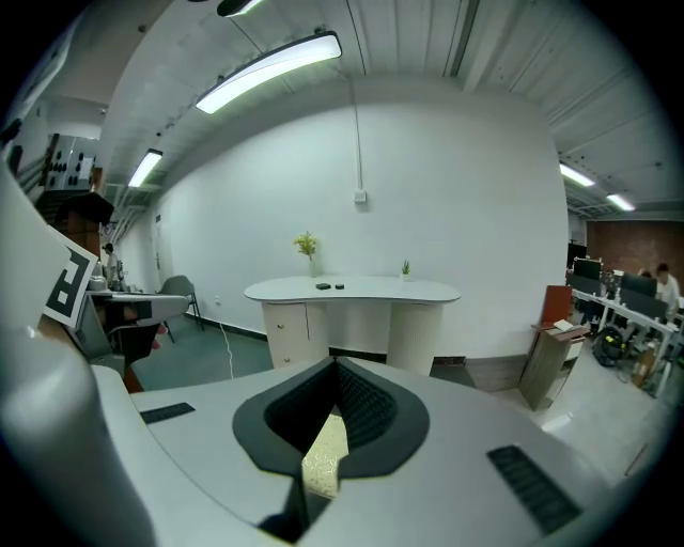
The distance between the lens and point (307, 172) is 112.6 centimetres.
The distance between the lens and point (219, 173) is 134.0 centimetres.
The distance between the lens and point (244, 281) is 147.9 centimetres.
The distance between the lens and point (403, 327) is 75.8 centimetres.
The distance between the lens and point (405, 296) is 68.0 centimetres.
The distance between the lens and point (481, 227) is 88.9 centimetres.
Point (353, 142) appears at a camera distance of 99.8 centimetres.
